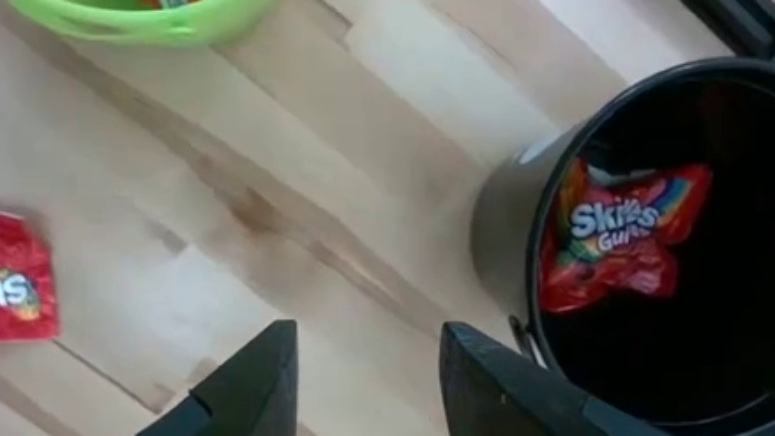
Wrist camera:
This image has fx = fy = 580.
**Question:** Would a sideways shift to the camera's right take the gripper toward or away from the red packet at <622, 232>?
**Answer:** toward

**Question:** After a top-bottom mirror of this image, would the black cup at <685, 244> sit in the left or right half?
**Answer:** right

